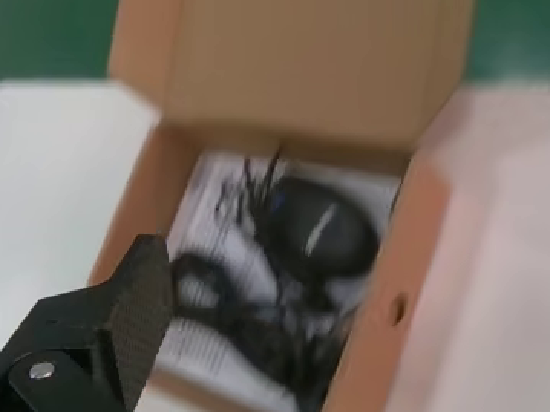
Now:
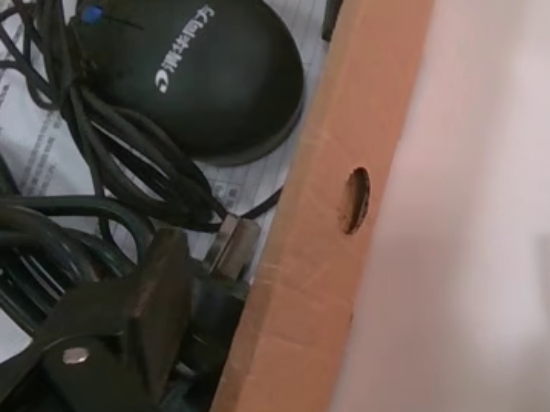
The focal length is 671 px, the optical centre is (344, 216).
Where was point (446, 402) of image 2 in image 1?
[439, 410]
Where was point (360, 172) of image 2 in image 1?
[403, 293]
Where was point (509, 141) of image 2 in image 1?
[479, 280]
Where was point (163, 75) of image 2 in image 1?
[310, 243]
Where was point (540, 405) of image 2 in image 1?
out of view
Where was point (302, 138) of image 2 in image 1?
[368, 286]
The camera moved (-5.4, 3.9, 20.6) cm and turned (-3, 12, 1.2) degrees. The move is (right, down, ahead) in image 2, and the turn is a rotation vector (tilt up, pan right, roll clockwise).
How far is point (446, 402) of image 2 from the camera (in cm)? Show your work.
In image 1: (439, 410)
Lens distortion: small
Without the rotation = (439, 410) rotated by (3, -12, -1.2) degrees = (301, 370)
Shift in x = 301 - 446 = -145 px
Pixels from centre = 301 - 344 = -43 px
Depth = (focal length * move right - pixels from centre * move ahead) / shift = (671 * (-5.4) - (-43) * 20.6) / (-145) = (-3623.4 - (-885.8)) / (-145) = -2737.6 / (-145) = 18.9 cm
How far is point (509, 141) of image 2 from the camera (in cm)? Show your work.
In image 1: (479, 280)
Lens distortion: small
Without the rotation = (479, 280) rotated by (3, -12, -1.2) degrees = (337, 242)
Shift in x = 337 - 509 = -172 px
Pixels from centre = 337 - 344 = -7 px
Depth = (focal length * move right - pixels from centre * move ahead) / shift = (671 * (-5.4) - (-7) * 20.6) / (-172) = (-3623.4 - (-144.2)) / (-172) = -3479.2 / (-172) = 20.2 cm
